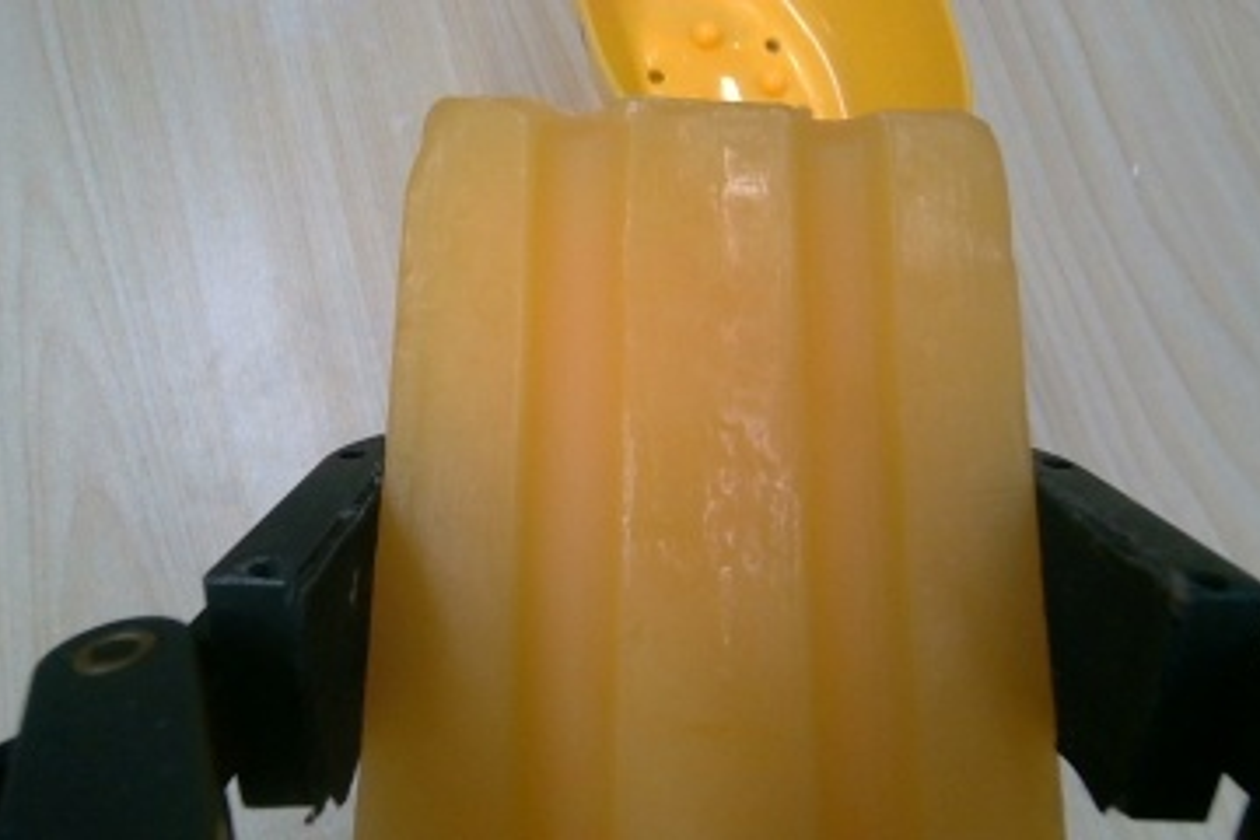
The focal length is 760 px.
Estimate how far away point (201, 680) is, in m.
0.061
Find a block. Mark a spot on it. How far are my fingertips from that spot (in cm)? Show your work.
Where the fingertips would meet: at (674, 478), depth ≈ 11.2 cm
Block: at (715, 488), depth ≈ 7.7 cm
Forward = object depth - fingertip depth = 7.7 - 11.2 = -3.5 cm
Right of the fingertips ≈ 0.1 cm
Down from the fingertips ≈ -0.2 cm
Total distance = √(forward² + right² + down²) = √((-3.5)² + 0.1² + (-0.2)²) = 3.5 cm
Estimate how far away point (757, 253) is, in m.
0.082
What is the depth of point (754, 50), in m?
0.205
